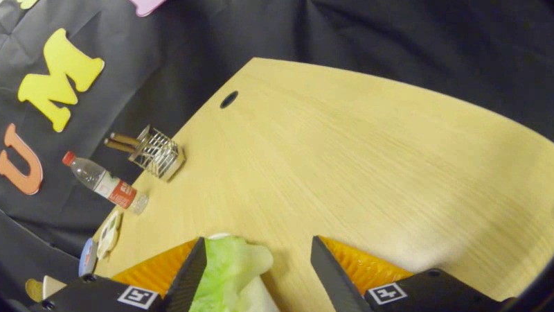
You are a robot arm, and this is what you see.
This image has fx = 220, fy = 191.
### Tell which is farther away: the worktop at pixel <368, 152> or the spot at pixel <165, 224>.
spot at pixel <165, 224>

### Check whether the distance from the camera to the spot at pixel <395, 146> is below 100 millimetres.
No.

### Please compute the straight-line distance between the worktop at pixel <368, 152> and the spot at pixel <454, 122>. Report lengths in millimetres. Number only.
83

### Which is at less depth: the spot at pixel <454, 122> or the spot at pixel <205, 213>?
spot at pixel <454, 122>

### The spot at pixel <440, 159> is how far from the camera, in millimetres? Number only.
130

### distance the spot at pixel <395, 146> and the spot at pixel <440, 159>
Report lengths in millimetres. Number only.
43

